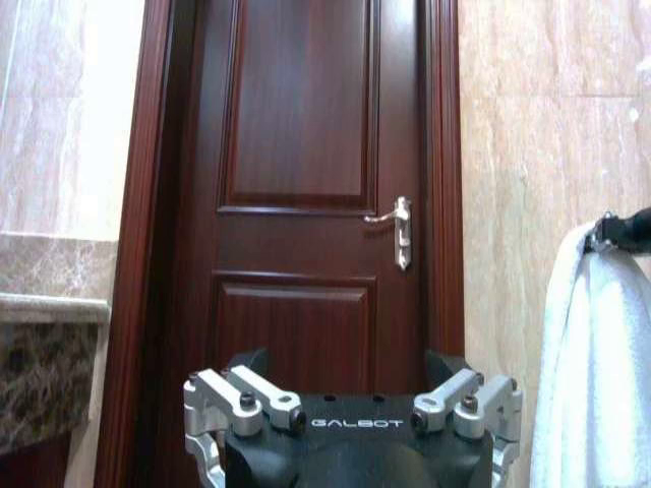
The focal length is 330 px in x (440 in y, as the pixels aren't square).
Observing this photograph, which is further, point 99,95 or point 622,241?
point 99,95

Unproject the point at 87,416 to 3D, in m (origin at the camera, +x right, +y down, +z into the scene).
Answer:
(-0.581, 0.296, 0.777)

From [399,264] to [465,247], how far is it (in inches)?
6.71

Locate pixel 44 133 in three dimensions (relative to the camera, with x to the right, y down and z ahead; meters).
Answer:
(-0.789, -0.237, 0.895)

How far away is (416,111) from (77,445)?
1069 millimetres

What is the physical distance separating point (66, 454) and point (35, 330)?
0.28 m

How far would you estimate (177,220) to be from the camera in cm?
93.5

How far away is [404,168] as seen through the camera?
91.7 centimetres

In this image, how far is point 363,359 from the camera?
862 mm

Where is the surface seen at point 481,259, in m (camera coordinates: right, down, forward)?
(0.347, 0.018, 0.777)

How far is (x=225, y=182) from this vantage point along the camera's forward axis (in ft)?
3.11

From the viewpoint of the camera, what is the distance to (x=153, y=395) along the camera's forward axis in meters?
0.85

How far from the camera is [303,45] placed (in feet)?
3.23

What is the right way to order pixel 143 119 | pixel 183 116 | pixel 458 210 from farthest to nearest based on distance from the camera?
pixel 183 116 > pixel 143 119 > pixel 458 210

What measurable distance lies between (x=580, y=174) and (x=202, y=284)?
0.98 meters

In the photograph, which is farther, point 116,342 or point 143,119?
point 143,119

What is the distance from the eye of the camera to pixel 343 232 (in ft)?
2.98

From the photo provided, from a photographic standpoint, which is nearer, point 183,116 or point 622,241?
point 622,241

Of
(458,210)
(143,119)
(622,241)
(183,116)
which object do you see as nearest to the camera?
(622,241)

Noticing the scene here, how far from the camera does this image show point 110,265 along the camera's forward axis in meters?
0.82

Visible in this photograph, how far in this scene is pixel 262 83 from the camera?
97.8cm

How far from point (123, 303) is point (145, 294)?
0.05m

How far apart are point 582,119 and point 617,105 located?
8.7 centimetres
